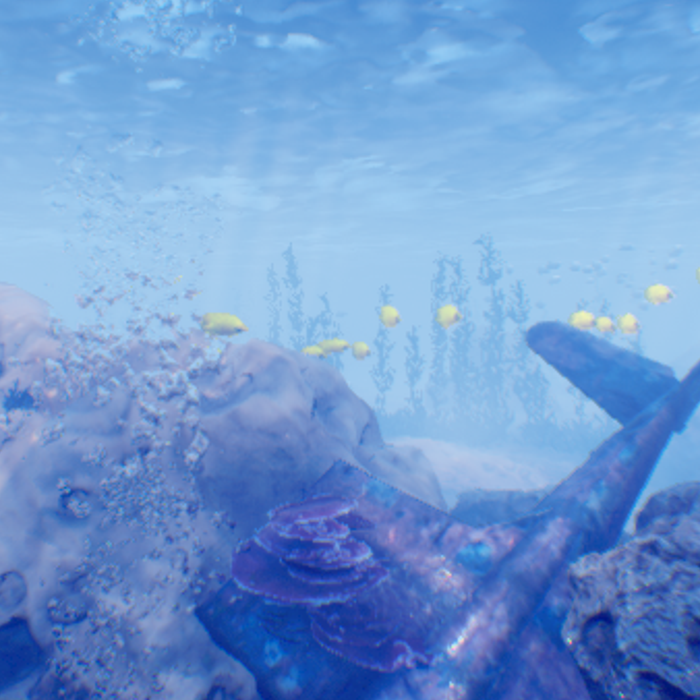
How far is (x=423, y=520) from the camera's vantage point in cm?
841

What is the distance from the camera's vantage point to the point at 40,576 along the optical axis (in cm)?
761

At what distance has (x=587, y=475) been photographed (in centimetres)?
889

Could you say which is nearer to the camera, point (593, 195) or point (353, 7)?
point (353, 7)

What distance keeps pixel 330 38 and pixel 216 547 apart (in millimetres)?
14743

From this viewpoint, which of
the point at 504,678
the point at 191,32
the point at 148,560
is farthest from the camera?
the point at 191,32

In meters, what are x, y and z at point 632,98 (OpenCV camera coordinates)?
(10.25, -9.27, 23.57)

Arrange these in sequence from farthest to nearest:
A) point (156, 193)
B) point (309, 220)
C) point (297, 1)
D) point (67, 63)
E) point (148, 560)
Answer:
point (309, 220)
point (156, 193)
point (67, 63)
point (297, 1)
point (148, 560)

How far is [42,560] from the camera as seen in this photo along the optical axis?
25.3ft

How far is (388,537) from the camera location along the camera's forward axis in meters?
8.31

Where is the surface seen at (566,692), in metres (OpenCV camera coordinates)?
(2.10, 3.28, 7.26)

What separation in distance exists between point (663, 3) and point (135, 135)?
66.5ft

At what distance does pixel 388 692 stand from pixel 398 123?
894 inches

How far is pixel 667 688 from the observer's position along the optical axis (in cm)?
544

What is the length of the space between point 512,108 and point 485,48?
19.3ft

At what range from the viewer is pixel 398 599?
781 cm

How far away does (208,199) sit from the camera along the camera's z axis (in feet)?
134

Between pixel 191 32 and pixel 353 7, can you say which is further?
pixel 191 32

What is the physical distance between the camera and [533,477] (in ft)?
69.2

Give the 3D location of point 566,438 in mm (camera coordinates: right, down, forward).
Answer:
(8283, 3140, 26987)

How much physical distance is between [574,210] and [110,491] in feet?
142

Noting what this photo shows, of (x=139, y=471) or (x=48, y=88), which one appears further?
(x=48, y=88)

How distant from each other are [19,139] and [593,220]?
133 ft
